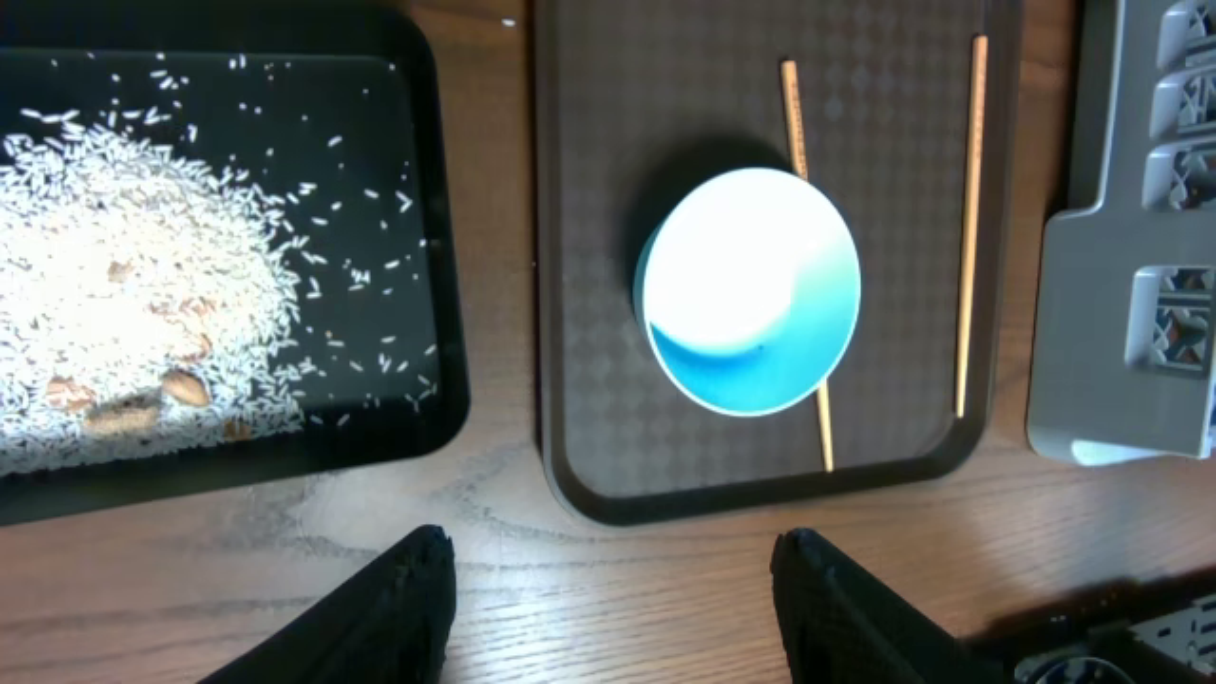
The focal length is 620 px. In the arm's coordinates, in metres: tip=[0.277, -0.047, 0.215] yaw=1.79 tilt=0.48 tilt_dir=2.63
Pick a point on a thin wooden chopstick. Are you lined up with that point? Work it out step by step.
Thin wooden chopstick: at (787, 65)
Going straight down, the gripper lands at: (470, 379)
Offset right in the picture ≈ 0.177 m
Offset up in the picture ≈ 0.163 m
Picture right, in the arm's axes = (cos(yaw), sin(yaw)) = (cos(1.79), sin(1.79)) = (-0.217, 0.976)
Picture up, in the arm's axes = (-sin(yaw), cos(yaw)) = (-0.976, -0.217)
Move = offset right · picture right + offset up · picture up = 0.177 · (-0.217, 0.976) + 0.163 · (-0.976, -0.217) = (-0.197, 0.137) m
New position = tip + move = (0.277, -0.047) + (-0.197, 0.137) = (0.080, 0.090) m
Length of the move = √((-0.197)² + 0.137²) = 0.240 m
Lined up (within 0.02 m)? 0.240 ≥ 0.02, so no
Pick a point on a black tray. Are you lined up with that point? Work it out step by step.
Black tray: at (660, 114)
Going straight down, the gripper lands at: (470, 379)
Offset right in the picture ≈ 0.103 m
Offset up in the picture ≈ 0.130 m
Picture right, in the arm's axes = (cos(yaw), sin(yaw)) = (cos(1.79), sin(1.79)) = (-0.217, 0.976)
Picture up, in the arm's axes = (-sin(yaw), cos(yaw)) = (-0.976, -0.217)
Move = offset right · picture right + offset up · picture up = 0.103 · (-0.217, 0.976) + 0.130 · (-0.976, -0.217) = (-0.149, 0.072) m
New position = tip + move = (0.277, -0.047) + (-0.149, 0.072) = (0.128, 0.025) m
Length of the move = √((-0.149)² + 0.072²) = 0.165 m
Lined up (within 0.02 m)? 0.165 ≥ 0.02, so no
